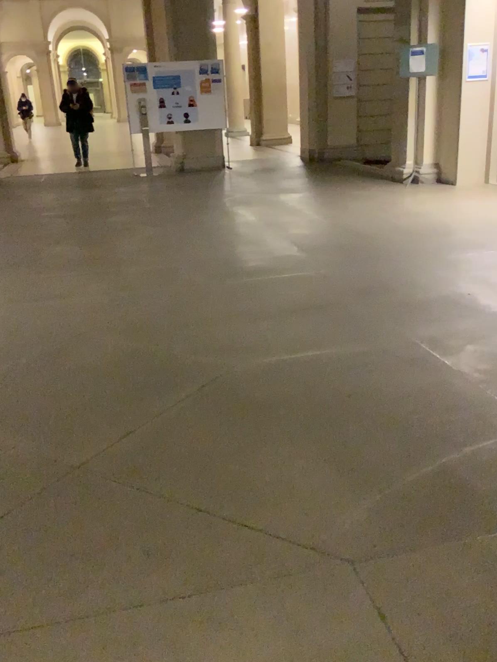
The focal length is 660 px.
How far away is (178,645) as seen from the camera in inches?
67.6

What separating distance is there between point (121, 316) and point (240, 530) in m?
2.44

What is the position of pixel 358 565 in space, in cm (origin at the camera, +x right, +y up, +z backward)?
(33, -70, -197)

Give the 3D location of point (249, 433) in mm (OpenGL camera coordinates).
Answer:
(5, -434, -2772)

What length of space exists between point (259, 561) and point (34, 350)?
2287 millimetres

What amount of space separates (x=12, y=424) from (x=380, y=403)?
5.41 ft

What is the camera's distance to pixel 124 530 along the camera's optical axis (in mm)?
2190

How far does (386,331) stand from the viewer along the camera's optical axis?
12.5ft

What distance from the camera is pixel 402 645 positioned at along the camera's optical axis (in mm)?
1678

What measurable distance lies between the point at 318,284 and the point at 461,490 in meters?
2.66

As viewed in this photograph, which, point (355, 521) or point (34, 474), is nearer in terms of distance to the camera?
point (355, 521)

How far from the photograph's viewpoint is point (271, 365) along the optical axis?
345 centimetres

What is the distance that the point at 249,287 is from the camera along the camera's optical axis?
4800 mm

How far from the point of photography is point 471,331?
3.73 m

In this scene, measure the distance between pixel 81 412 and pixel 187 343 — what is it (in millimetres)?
926

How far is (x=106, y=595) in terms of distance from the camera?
6.24 ft

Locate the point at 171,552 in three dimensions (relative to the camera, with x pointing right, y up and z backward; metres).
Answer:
(-0.24, -0.70, -2.07)

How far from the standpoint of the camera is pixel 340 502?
227cm

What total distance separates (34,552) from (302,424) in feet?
3.93
